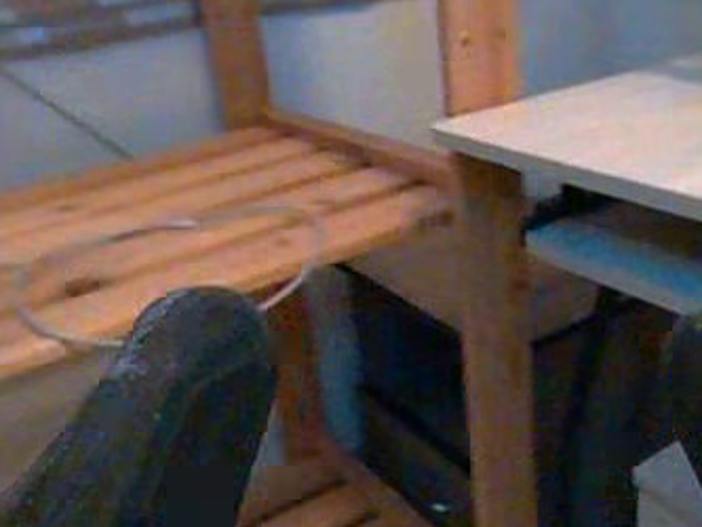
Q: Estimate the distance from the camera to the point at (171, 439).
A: 0.071 m.
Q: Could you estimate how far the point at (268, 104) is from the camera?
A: 1.016 m.
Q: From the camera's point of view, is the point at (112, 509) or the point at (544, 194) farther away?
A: Farther: the point at (544, 194)
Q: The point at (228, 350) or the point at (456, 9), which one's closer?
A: Pretty sure it's the point at (228, 350).
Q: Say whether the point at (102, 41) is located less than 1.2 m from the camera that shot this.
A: yes
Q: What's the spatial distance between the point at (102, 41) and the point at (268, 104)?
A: 0.194 m
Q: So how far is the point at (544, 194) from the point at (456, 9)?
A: Best guess: 0.150 m.
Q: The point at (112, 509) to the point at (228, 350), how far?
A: That's roughly 0.027 m.
